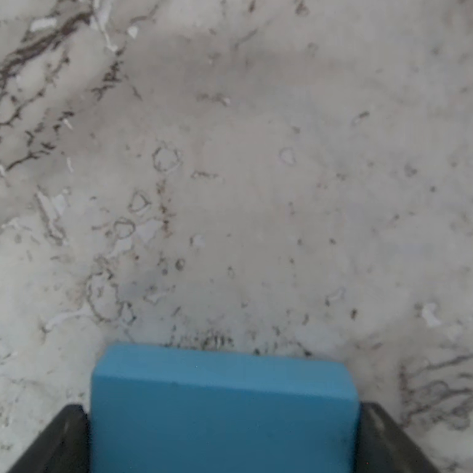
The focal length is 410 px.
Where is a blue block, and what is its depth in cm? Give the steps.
Location: (216, 430)
Edges: (90, 419), (354, 444)
Span in pixels = √((354 − 90)² + (444 − 419)²) = 265 px
Actual span ≈ 5.5 cm
Distance = focal length × actual span ÷ span in pixels = 410 × 5.5 ÷ 265 = 8.5 cm
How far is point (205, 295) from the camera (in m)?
0.10
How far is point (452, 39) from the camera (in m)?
0.09
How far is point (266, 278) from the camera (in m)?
0.10
